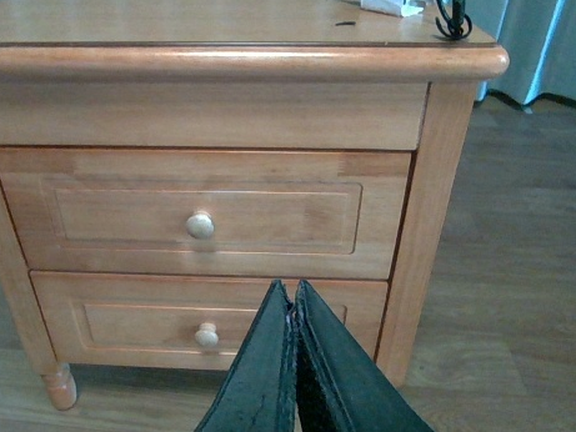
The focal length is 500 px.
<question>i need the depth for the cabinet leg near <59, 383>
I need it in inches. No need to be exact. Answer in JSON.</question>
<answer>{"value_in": 25}</answer>
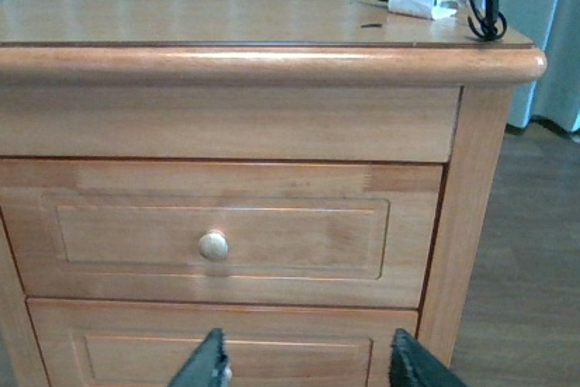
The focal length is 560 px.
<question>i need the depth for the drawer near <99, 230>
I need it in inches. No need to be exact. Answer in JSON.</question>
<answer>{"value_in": 19}</answer>
